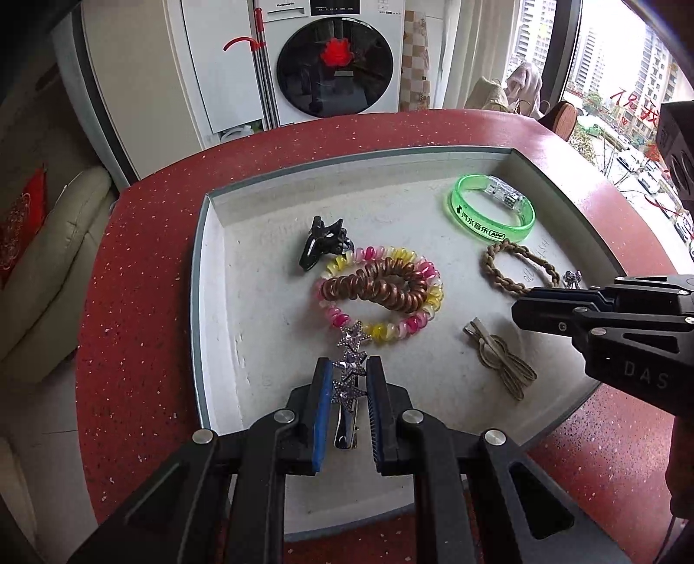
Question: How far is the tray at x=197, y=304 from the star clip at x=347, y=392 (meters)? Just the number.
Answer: 0.09

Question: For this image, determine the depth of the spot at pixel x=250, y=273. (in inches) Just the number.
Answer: 7

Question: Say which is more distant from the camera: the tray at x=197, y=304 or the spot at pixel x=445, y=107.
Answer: spot at pixel x=445, y=107

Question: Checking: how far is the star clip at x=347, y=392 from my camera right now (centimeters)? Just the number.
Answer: 13

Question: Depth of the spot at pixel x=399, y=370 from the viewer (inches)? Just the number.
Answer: 5

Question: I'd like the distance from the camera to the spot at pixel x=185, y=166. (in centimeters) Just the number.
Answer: 26

